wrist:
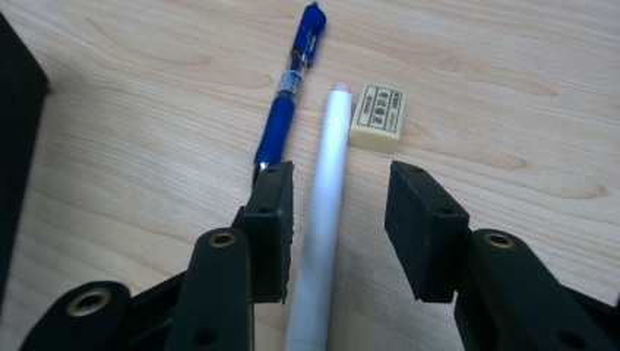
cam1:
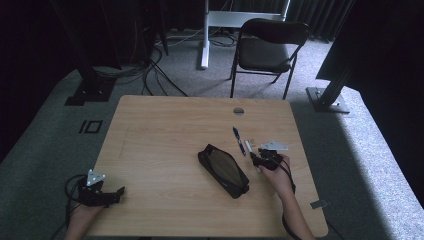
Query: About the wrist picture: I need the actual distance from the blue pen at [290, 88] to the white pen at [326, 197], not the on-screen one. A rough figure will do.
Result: Just about 6 centimetres.
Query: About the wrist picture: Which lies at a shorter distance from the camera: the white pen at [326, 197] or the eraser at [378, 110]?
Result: Going with the white pen.
